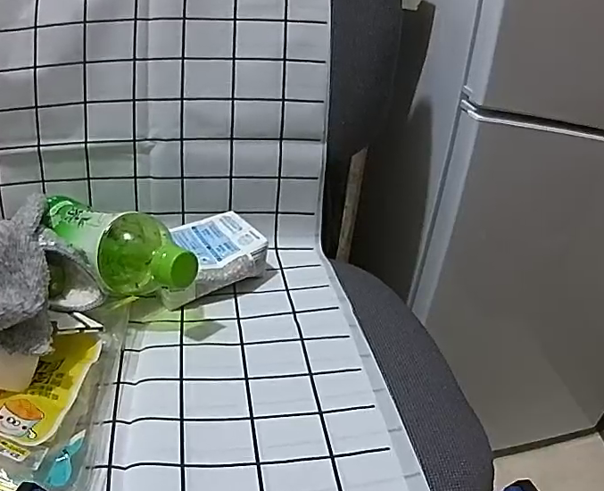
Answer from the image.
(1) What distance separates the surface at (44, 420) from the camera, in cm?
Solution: Around 29.5cm.
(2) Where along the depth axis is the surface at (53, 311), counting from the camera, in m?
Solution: Approximately 0.401m.
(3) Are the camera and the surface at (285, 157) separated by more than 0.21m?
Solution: Yes
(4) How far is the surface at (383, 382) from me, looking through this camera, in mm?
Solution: The surface at (383, 382) sits about 391mm away.
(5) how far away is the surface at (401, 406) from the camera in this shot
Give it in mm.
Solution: Somewhere near 373mm.
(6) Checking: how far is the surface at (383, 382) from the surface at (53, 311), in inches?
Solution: Looks like 10.2in.
